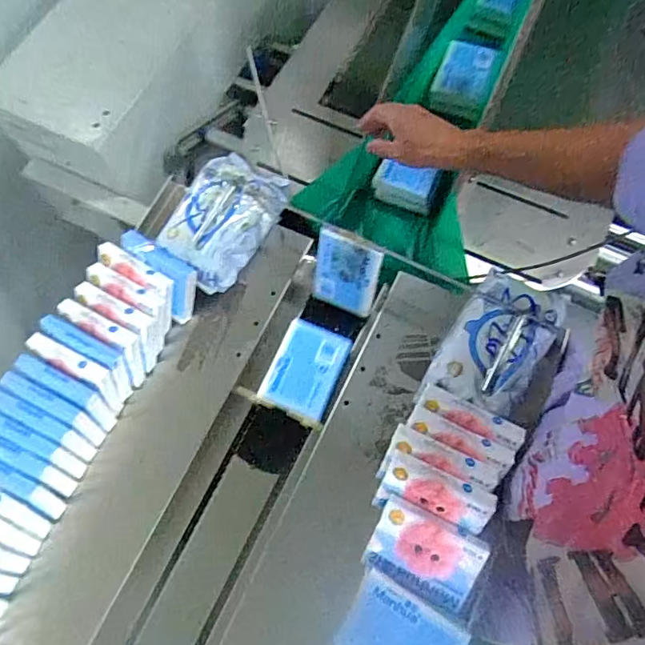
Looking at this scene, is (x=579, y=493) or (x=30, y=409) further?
(x=30, y=409)

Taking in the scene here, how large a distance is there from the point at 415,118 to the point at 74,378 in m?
0.535

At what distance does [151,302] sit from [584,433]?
1.668ft

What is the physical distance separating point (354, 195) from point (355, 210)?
0.085 ft

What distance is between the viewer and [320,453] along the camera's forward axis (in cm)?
63.1

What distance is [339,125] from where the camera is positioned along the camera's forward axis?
2.956 feet

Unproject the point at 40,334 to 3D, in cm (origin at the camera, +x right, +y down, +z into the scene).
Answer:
(-35.6, 1.6, 63.3)

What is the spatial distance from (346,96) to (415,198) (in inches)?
10.41

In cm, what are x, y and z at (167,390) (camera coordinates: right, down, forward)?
(-21.4, 9.5, 69.4)

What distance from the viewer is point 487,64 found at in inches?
30.44

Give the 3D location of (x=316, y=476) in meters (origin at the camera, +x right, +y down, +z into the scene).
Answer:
(-0.007, 0.191, 0.624)

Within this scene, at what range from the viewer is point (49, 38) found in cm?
99.9

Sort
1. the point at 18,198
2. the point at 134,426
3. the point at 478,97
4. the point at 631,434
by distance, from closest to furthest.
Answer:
the point at 631,434 → the point at 134,426 → the point at 478,97 → the point at 18,198

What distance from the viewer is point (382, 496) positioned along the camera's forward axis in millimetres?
581

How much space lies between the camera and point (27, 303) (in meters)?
1.327

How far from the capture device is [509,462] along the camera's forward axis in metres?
0.533

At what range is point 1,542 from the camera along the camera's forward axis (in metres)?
0.573

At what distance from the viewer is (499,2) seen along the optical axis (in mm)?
815

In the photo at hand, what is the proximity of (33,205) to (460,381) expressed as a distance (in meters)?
1.031

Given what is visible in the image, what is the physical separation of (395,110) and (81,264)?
0.967 m

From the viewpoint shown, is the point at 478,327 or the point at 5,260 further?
the point at 5,260

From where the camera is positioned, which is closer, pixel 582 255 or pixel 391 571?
pixel 391 571

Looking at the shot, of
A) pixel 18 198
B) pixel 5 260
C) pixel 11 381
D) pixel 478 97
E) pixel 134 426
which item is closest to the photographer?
pixel 11 381
